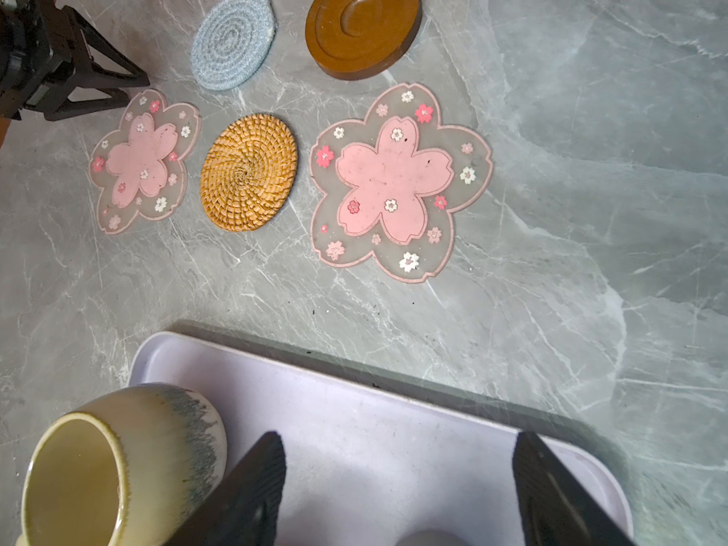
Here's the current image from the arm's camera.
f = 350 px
The TCP must translate sideways to align with the rattan coaster located at x=249, y=170, by 14cm to the left.
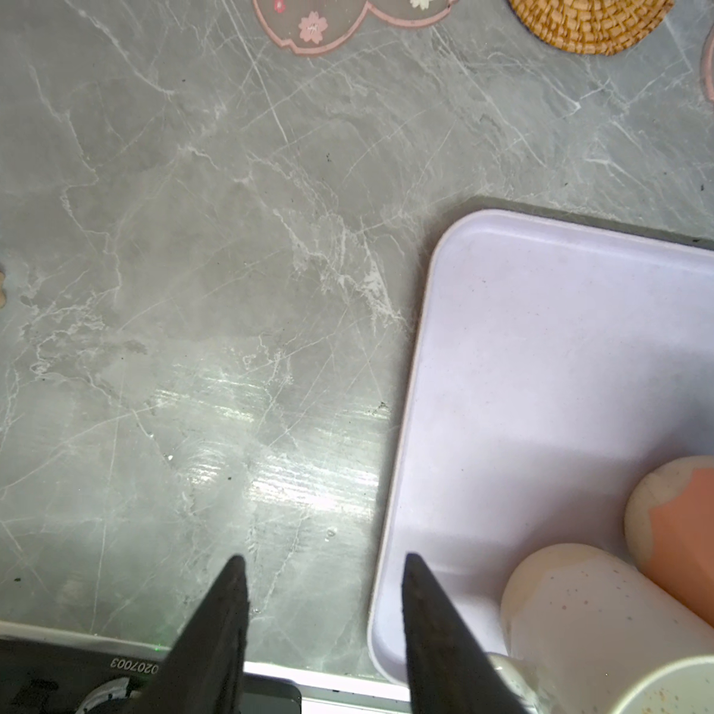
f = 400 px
The TCP must translate sideways to align with the white speckled mug located at x=610, y=650, by 12cm to the right.
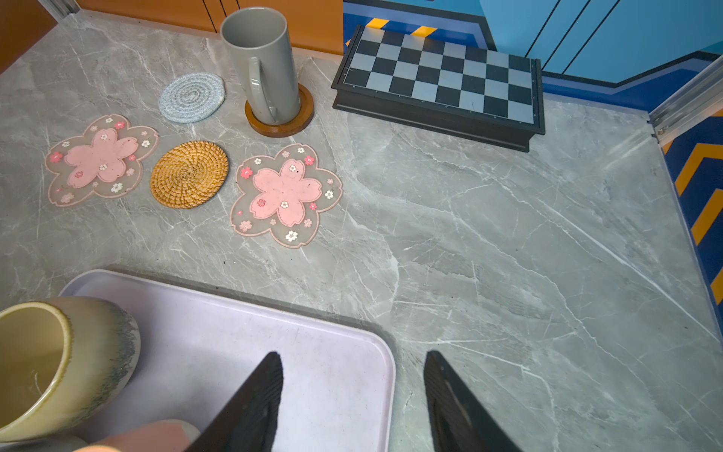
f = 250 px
The TCP must translate sideways to align with the grey mug located at x=254, y=30, by 13cm to the left.
